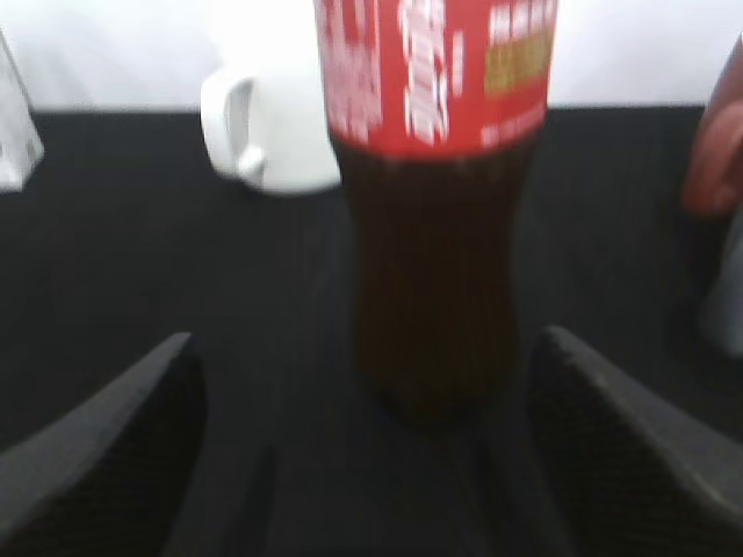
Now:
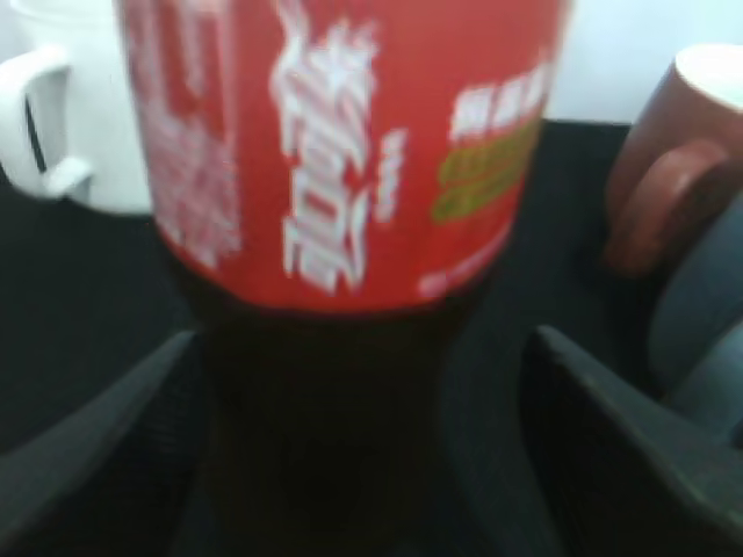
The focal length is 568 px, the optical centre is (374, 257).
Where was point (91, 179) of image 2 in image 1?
[264, 164]
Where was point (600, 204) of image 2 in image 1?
[687, 169]
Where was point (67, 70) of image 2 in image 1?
[252, 82]
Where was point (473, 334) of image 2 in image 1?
[560, 265]
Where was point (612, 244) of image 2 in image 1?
[687, 190]
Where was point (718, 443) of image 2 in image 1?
on the gripper
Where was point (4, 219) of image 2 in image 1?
[205, 196]
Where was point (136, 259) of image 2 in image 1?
[297, 218]
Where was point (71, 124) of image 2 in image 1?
[252, 122]
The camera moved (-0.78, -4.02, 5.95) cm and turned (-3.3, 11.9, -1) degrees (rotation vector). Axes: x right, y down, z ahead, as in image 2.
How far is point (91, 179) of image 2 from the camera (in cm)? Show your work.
Same point in image 1: (264, 164)
Lens distortion: small
Without the rotation = (264, 164) rotated by (3.3, -11.9, 1) degrees = (134, 120)
Shift in y = 120 - 179 = -59 px
Pixels from centre = 120 - 257 = -137 px
Depth = (focal length × move down - pixels from centre × move ahead) / shift = (568 × (-4.02) - (-137) × 5.95) / (-59) = (-2283.36 - (-815.15)) / (-59) = -1468.21 / (-59) = 24.9 cm
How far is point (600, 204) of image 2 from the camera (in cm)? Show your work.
Same point in image 1: (687, 169)
Lens distortion: small
Without the rotation = (687, 169) rotated by (3.3, -11.9, 1) degrees = (551, 148)
Shift in y = 148 - 204 = -56 px
Pixels from centre = 148 - 257 = -109 px
Depth = (focal length × move down - pixels from centre × move ahead) / shift = (568 × (-4.02) - (-109) × 5.95) / (-56) = (-2283.36 - (-648.55)) / (-56) = -1634.81 / (-56) = 29.2 cm
